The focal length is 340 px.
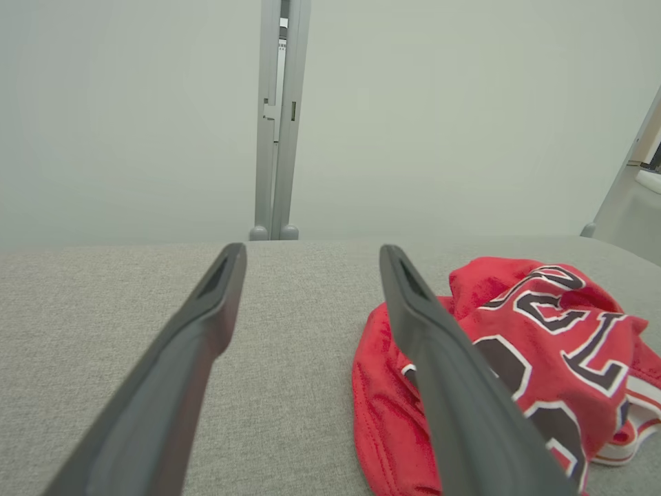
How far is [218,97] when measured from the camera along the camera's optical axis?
58.1 centimetres

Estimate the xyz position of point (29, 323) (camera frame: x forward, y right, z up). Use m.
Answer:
(0.245, -0.241, -0.061)

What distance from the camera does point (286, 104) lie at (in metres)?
0.625

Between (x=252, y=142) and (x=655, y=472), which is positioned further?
(x=252, y=142)

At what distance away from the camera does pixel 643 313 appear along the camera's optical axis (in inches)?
15.64

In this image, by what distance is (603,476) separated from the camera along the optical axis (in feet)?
0.716

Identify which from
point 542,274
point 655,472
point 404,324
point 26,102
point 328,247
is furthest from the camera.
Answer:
point 26,102

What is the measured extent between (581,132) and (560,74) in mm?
185

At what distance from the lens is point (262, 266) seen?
36.4cm

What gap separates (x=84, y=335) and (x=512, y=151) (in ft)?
3.028

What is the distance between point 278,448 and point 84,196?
621mm

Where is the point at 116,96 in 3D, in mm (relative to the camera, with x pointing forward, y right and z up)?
(528, -363, 258)

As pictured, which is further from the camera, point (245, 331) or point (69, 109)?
point (69, 109)

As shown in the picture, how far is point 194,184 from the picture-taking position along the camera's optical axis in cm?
64.4

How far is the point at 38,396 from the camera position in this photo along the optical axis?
0.197 metres

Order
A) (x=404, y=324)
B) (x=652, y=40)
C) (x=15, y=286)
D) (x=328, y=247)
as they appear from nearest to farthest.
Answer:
1. (x=404, y=324)
2. (x=15, y=286)
3. (x=328, y=247)
4. (x=652, y=40)

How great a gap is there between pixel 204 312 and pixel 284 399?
0.173 meters

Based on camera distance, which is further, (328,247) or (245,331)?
(328,247)

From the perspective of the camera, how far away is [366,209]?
2.616ft

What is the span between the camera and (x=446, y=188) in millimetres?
839

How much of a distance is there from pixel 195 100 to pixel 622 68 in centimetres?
99.7

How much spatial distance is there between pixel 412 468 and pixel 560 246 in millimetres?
496

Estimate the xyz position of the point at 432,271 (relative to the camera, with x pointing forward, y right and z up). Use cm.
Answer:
(40.4, 11.7, -2.7)
